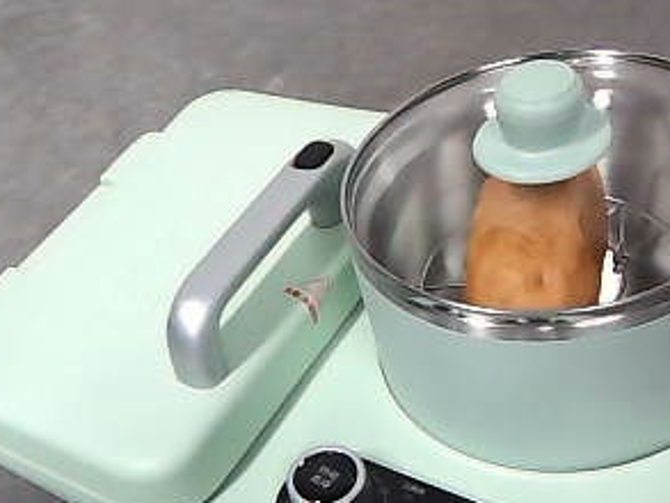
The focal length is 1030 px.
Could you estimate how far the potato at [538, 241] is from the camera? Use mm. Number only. 398
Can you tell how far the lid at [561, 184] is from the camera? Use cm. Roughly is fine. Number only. 40
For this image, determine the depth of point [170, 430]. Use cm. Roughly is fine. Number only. 43
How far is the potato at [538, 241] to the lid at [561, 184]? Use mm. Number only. 22
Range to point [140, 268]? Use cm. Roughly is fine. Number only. 51
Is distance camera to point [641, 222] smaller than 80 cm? Yes
